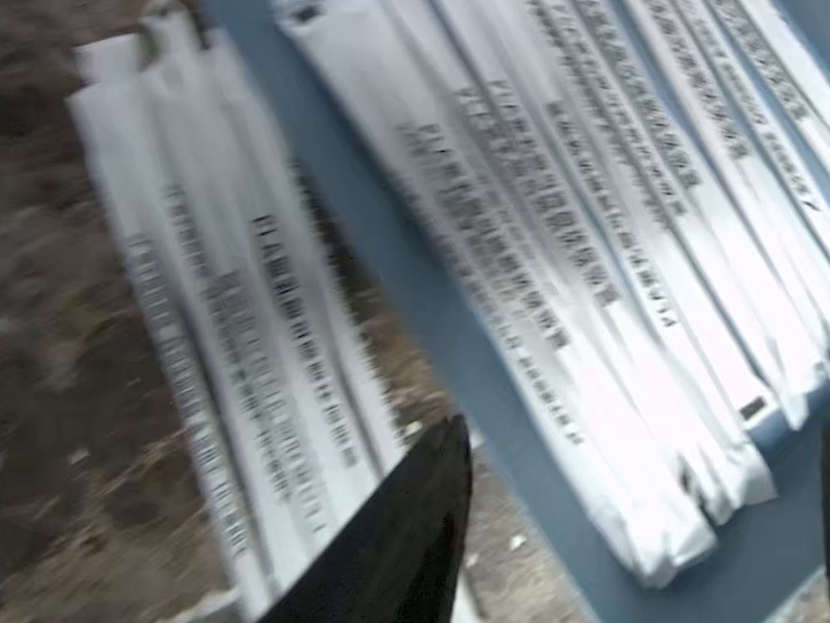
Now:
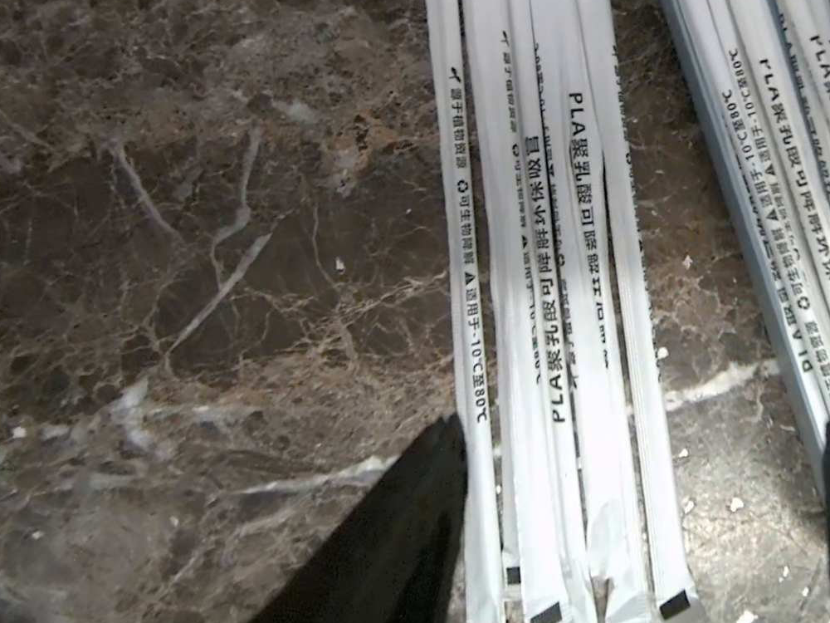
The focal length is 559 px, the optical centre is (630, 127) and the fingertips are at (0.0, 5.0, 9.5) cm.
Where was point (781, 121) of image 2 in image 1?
[456, 178]
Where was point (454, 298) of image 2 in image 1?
[191, 450]
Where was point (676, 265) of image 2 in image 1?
[409, 341]
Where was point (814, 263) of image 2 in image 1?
[518, 301]
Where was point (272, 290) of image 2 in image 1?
[20, 502]
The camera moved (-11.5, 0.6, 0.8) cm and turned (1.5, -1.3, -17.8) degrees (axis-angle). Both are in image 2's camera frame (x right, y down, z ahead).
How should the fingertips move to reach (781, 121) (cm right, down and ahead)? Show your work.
Match in image 1: (456, 178)
Lens distortion: small
With the camera's turn undone = (456, 178) rotated by (-1.5, 1.3, 17.8) degrees = (460, 139)
Parallax in x = 460 - 781 = -321 px
Pixels from centre = 460 - 630 = -170 px
Depth = (focal length × move right - pixels from centre × move ahead) / parallax = (559 × (-11.5) - (-170) × 0.8) / (-321) = (-6428.5 - (-136)) / (-321) = -6292.5 / (-321) = 19.6 cm
Right of the camera = (x - centre x) × depth / focal length = (781 - 630) × 19.6 / 559 = 5.3 cm
Down from the camera = (y - centre y) × depth / focal length = (121 - 127) × 19.6 / 559 = -0.2 cm
Offset = (right, down, depth) - fingertips = (5.3, -0.2, 19.6) - (0.0, 5.0, 9.5) = (5.3, -5.2, 10.1) cm
Would closing now pinch that exact spot? no
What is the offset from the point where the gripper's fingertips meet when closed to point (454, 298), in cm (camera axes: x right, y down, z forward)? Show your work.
Match in image 1: (191, 450)
Lens distortion: small
With the camera's turn undone = (191, 450) rotated by (-1.5, 1.3, 17.8) degrees = (127, 315)
Parallax in x = 127 - 454 = -327 px
Pixels from centre = 127 - 630 = -503 px
Depth = (focal length × move right - pixels from centre × move ahead) / parallax = (559 × (-11.5) - (-503) × 0.8) / (-327) = (-6428.5 - (-402.4)) / (-327) = -6026.1 / (-327) = 18.4 cm
Right of the camera ≈ -5.8 cm
Down from the camera ≈ 5.3 cm
Offset = (right, down, depth) - fingertips = (-5.8, 5.3, 18.4) - (0.0, 5.0, 9.5) = (-5.8, 0.3, 8.9) cm
Would closing now pinch that exact spot? no
